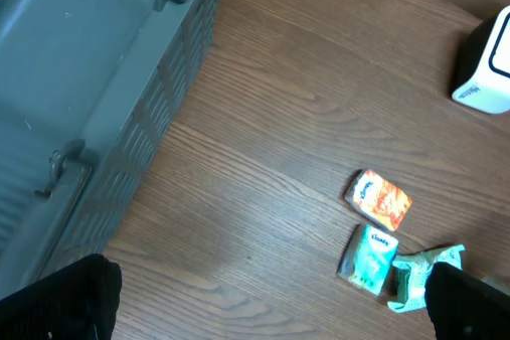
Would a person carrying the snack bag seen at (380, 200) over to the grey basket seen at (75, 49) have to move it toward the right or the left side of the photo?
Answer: Left.
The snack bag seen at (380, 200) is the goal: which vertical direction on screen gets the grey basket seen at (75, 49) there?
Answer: Down.
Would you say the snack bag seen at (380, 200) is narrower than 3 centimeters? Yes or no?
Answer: No.
